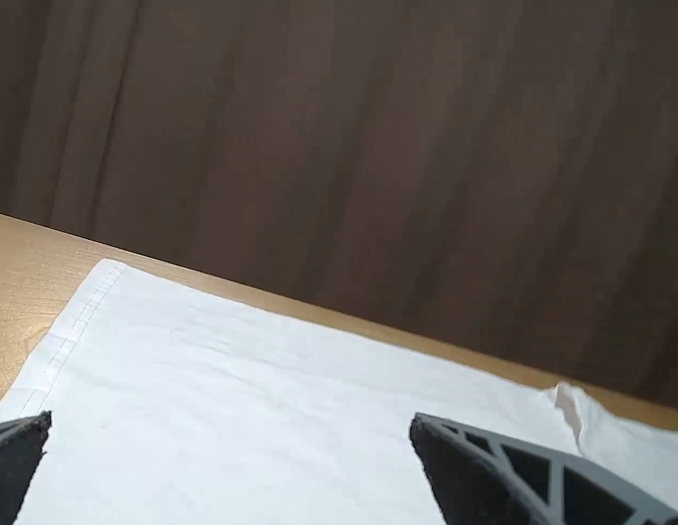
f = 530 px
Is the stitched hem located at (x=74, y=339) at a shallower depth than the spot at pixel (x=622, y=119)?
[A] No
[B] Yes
B
